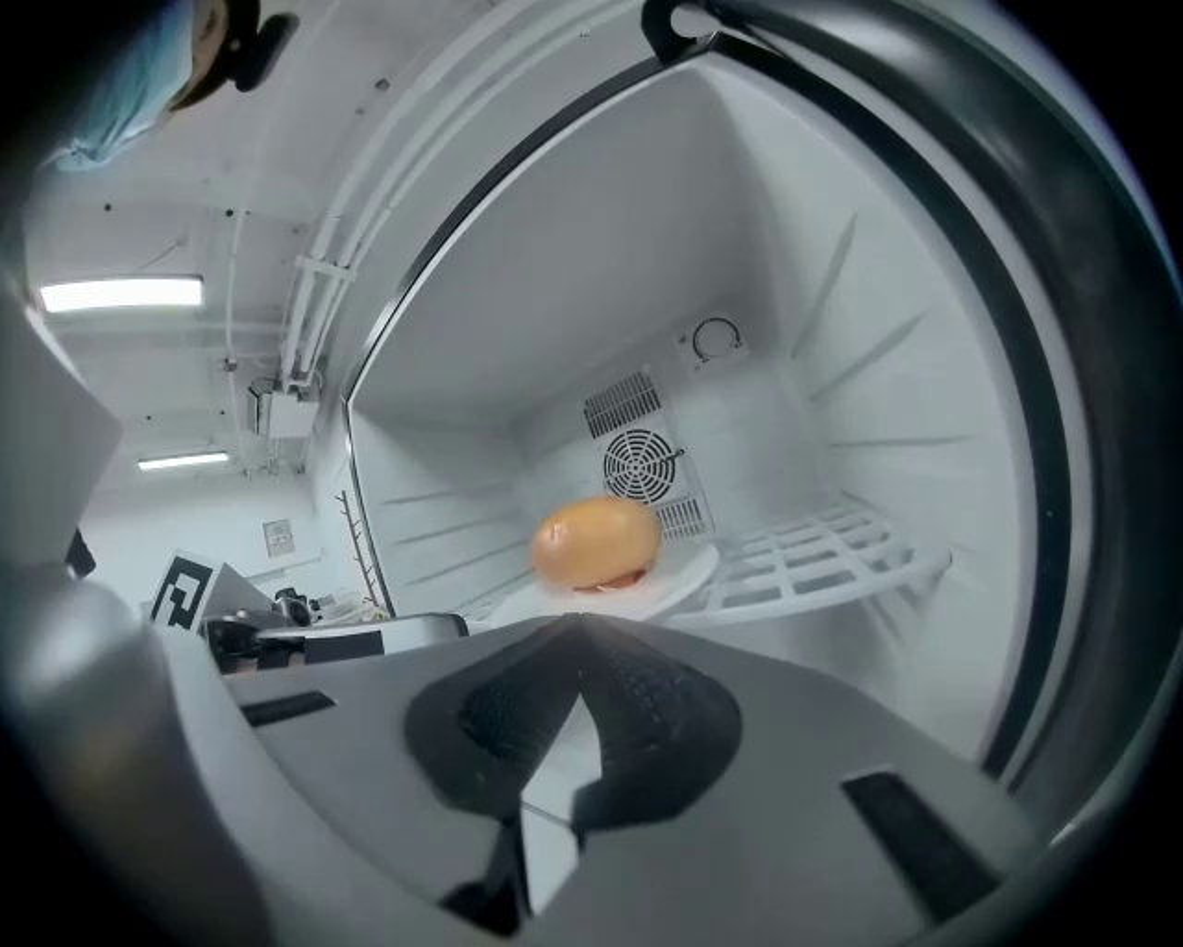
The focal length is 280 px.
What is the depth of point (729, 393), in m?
0.245
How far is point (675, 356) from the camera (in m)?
0.267
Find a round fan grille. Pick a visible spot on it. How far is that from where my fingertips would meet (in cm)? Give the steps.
Where the fingertips would meet: at (566, 607), depth ≈ 10.7 cm
Round fan grille: at (638, 461), depth ≈ 29.4 cm
Forward = object depth − fingertip depth = 29.4 − 10.7 = 18.7 cm
Right of the fingertips ≈ 6.6 cm
Down from the fingertips ≈ -6.9 cm
Straight-line distance = √(forward² + right² + down²) = √(18.7² + 6.6² + (-6.9)²) = 21.0 cm
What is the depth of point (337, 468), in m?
2.027
